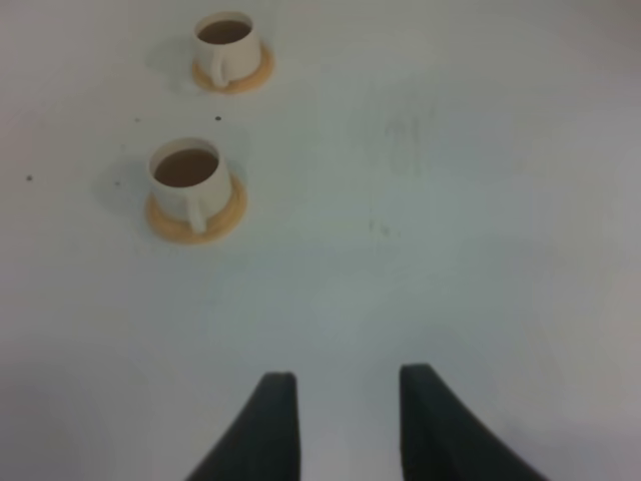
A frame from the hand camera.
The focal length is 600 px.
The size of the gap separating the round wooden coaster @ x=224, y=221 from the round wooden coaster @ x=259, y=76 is 120 mm.
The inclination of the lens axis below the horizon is 52°.
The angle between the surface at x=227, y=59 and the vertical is 5°.
